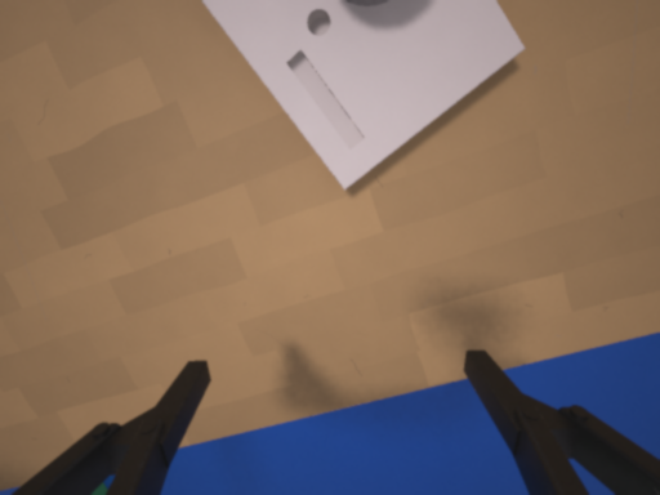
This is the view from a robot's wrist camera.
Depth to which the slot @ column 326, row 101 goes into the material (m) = 0.005 meters
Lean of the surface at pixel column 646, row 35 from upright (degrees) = 90 degrees
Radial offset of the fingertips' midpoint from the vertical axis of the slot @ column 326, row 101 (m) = 0.116 meters
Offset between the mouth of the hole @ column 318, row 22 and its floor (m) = 0.008 meters
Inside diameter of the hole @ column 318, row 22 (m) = 0.012 meters
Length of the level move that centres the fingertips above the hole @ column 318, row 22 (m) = 0.151 meters
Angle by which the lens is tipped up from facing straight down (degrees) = 14 degrees
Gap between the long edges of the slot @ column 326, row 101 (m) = 0.010 meters
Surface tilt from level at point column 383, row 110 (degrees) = 0 degrees
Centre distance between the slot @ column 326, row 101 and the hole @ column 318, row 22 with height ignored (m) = 0.036 meters
